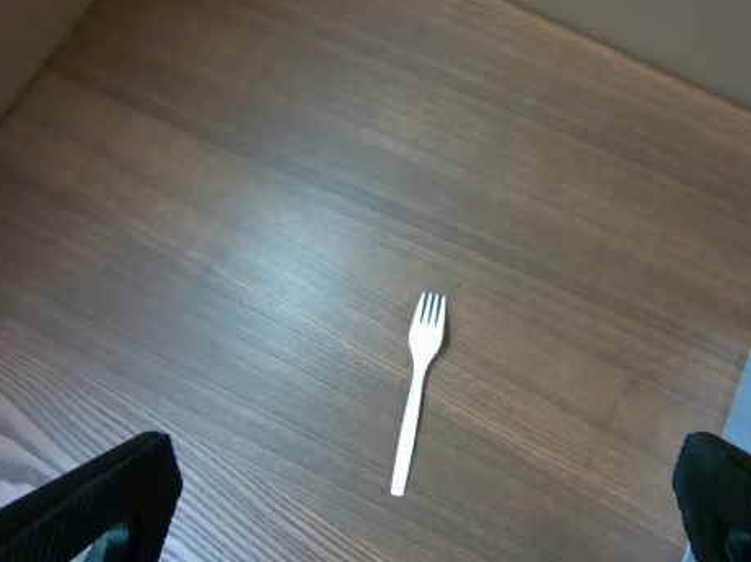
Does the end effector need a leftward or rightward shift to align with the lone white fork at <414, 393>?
left
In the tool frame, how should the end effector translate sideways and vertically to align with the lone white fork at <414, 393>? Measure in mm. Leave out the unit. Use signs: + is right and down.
-15, 215
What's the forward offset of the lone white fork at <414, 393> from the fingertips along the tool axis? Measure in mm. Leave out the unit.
280
